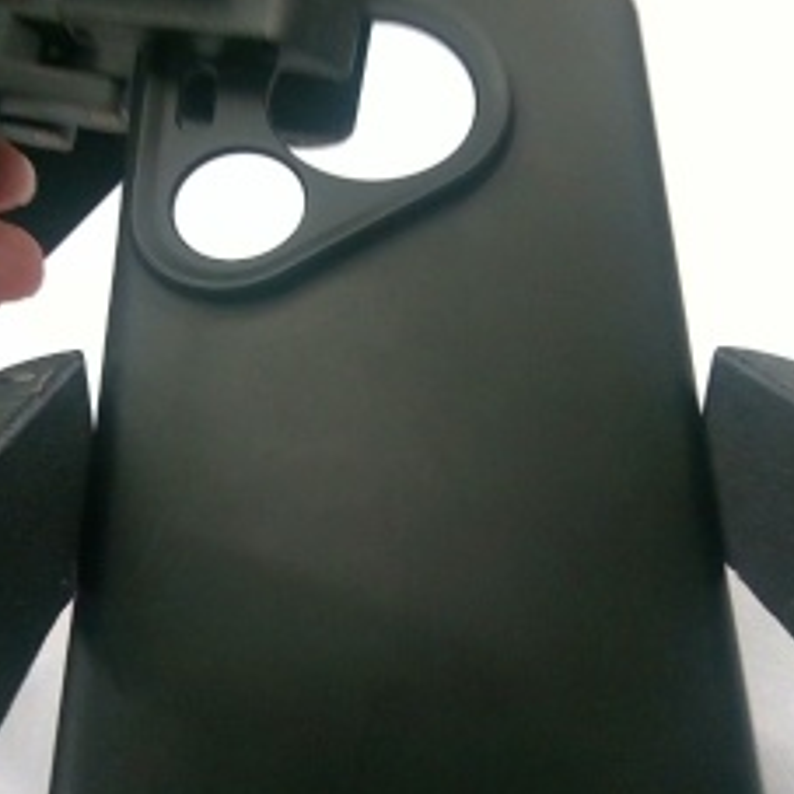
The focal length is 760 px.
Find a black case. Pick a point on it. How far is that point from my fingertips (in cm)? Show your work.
Where the fingertips would meet: pixel (401, 453), depth ≈ 11.2 cm
Black case: pixel (400, 638), depth ≈ 7.8 cm
Forward = object depth - fingertip depth = 7.8 - 11.2 = -3.4 cm
Right of the fingertips ≈ -0.3 cm
Down from the fingertips ≈ 1.7 cm
Total distance = sqrt(forward^2 + right^2 + down^2) = sqrt((-3.4)^2 + (-0.3)^2 + 1.7^2) = 3.8 cm
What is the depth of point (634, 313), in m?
0.091
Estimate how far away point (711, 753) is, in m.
0.075
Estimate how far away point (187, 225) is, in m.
0.095
